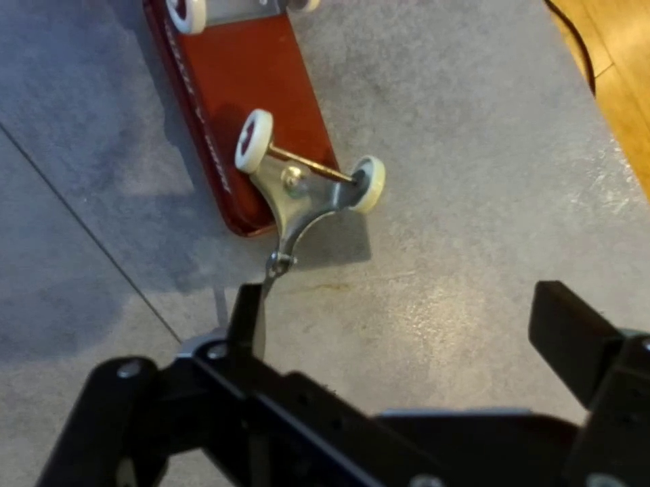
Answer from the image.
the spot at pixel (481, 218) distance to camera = 0.23 m
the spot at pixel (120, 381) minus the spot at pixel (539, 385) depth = -0.14 m
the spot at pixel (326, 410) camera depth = 0.09 m
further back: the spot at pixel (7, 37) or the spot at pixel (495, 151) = The spot at pixel (495, 151)
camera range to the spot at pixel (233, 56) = 0.17 m
